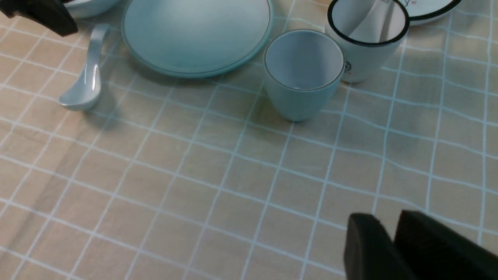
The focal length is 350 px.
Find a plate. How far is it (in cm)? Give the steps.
Pixel: (192, 38)
Endpoints: (123, 39), (267, 39)
Span in the image = 267 - 123 = 144 px
Real span ≈ 16.7 cm
Distance from the camera = focal length × real span / span in the image = 350 × 16.7 / 144 = 40.6 cm
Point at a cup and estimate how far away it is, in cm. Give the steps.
Pixel: (305, 64)
Endpoints: (273, 104), (327, 36)
Span in the image = √((327 - 273)² + (104 - 36)²) = 87 px
Real span ≈ 8.1 cm
Distance from the camera = focal length × real span / span in the image = 350 × 8.1 / 87 = 32.6 cm
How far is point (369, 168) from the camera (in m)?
0.35
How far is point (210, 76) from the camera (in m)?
0.41
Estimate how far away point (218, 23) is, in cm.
43.9
